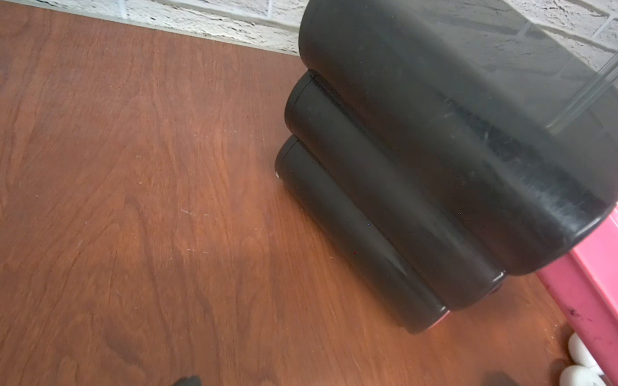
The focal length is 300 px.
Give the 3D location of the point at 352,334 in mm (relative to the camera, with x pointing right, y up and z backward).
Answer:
(38, -114, -246)

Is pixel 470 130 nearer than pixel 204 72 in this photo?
Yes

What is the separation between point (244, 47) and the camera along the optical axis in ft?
1.449

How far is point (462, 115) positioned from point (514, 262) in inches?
2.98

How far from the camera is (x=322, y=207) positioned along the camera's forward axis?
0.837 ft

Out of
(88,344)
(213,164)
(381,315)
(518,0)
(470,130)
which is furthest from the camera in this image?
(518,0)

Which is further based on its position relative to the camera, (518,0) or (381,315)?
(518,0)

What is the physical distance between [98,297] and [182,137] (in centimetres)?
15.9

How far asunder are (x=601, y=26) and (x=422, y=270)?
698 millimetres

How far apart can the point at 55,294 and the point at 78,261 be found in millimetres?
24

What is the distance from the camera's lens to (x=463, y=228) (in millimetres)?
160

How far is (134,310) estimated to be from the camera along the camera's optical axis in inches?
9.01

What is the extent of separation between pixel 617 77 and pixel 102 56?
3.085ft

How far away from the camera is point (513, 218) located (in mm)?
131

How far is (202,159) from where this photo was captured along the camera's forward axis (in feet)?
1.040

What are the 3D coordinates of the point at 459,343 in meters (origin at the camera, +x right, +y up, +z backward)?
(0.143, -0.134, -0.259)

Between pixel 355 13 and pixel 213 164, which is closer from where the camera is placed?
pixel 355 13

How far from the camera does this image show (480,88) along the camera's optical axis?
0.145 meters

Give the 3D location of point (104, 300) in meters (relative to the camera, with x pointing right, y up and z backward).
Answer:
(-0.144, -0.073, -0.230)

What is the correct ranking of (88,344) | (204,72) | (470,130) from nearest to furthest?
(470,130) < (88,344) < (204,72)

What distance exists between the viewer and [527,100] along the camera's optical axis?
0.486 ft

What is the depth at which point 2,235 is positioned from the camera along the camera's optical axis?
0.243 metres

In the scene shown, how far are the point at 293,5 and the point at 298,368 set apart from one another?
1.464ft
